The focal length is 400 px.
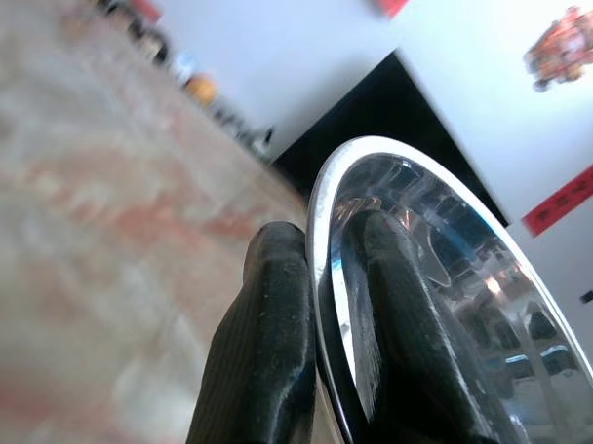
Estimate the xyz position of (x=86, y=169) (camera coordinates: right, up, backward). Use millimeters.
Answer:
(-187, 46, -346)

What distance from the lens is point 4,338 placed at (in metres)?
0.195

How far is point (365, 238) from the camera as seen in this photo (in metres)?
0.088

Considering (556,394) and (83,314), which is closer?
(556,394)

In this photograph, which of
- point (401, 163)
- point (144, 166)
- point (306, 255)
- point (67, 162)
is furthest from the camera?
point (144, 166)

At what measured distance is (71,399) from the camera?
200 millimetres

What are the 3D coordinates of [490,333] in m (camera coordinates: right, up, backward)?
(0.087, -0.050, -0.175)

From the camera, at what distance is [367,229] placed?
9.0 cm

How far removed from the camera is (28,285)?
22.5cm

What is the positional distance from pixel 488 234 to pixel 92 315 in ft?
0.761

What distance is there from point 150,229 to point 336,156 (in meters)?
0.288

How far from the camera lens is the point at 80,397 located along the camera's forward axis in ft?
0.671

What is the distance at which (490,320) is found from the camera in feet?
0.580

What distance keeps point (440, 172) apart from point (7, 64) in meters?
0.406

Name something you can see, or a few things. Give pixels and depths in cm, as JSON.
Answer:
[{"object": "steel bowl", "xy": [442, 305], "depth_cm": 6.5}]

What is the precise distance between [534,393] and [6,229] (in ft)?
0.972

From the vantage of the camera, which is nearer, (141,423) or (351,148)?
(351,148)

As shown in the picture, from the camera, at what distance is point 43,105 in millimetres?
362
